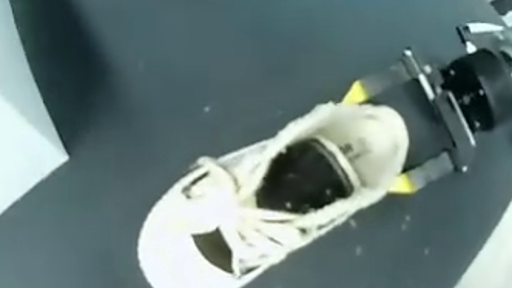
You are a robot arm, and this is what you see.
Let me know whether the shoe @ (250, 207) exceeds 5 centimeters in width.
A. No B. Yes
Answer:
B
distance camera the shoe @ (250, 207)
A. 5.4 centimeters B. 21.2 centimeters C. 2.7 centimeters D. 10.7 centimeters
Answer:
B
